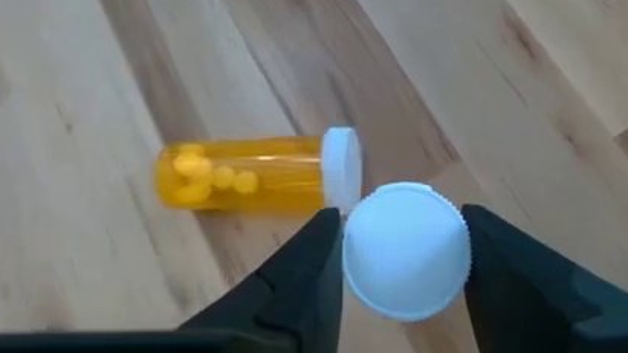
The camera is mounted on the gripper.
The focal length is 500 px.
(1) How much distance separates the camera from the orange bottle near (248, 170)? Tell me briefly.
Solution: I'd estimate 158 mm.
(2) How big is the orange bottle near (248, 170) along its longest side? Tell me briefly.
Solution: It measures roughly 66 mm.
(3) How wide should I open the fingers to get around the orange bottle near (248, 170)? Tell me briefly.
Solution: Just about 23 mm.
